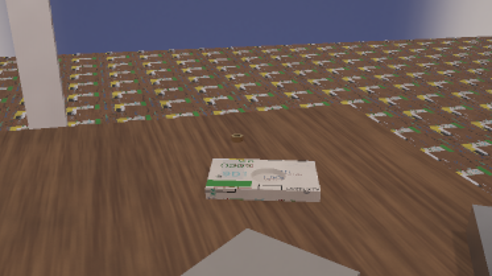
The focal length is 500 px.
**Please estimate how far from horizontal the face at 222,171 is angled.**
0°

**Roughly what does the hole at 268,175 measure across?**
2.7 centimetres

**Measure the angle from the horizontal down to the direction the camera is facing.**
21°

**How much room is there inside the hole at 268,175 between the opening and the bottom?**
0.5 centimetres

